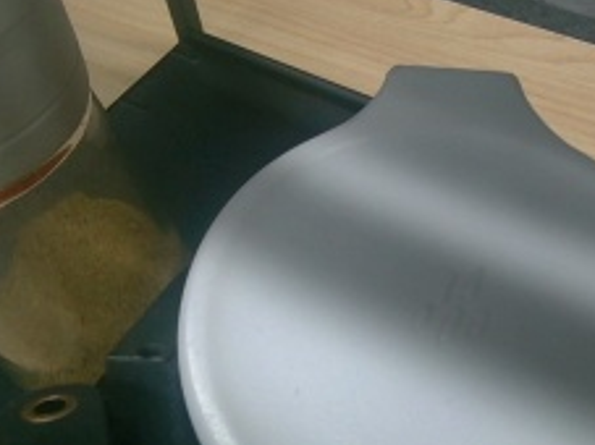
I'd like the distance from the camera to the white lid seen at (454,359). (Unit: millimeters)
69
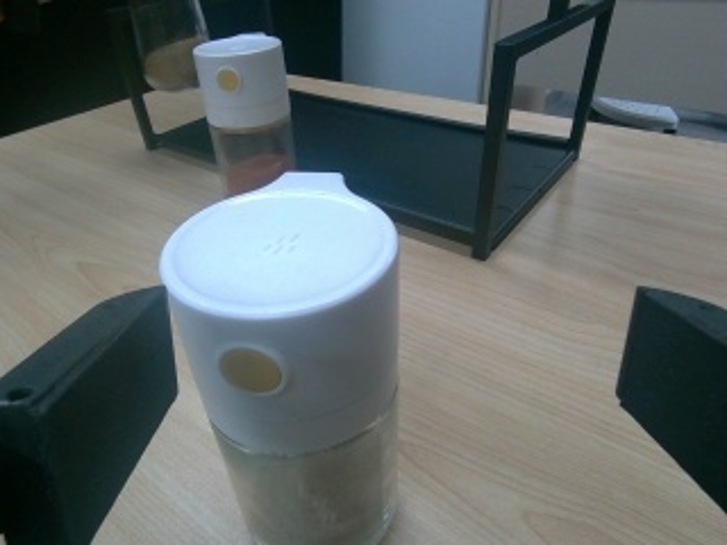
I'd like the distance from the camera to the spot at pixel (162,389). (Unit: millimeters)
87
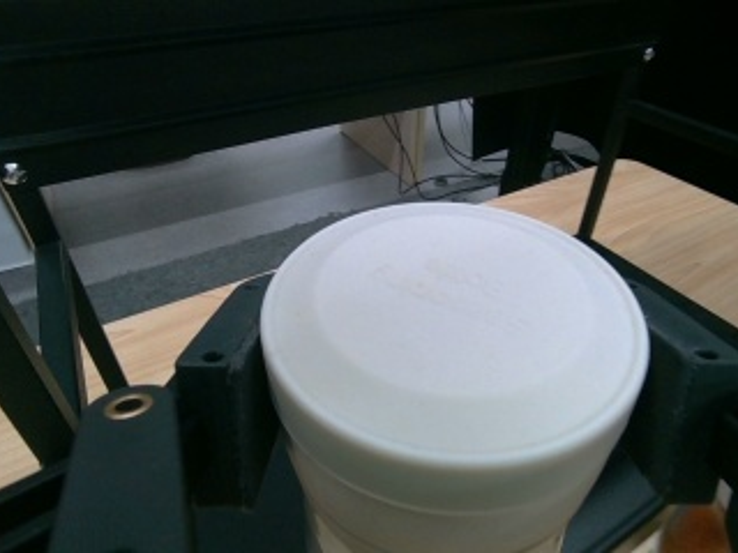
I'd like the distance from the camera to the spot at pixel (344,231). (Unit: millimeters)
79
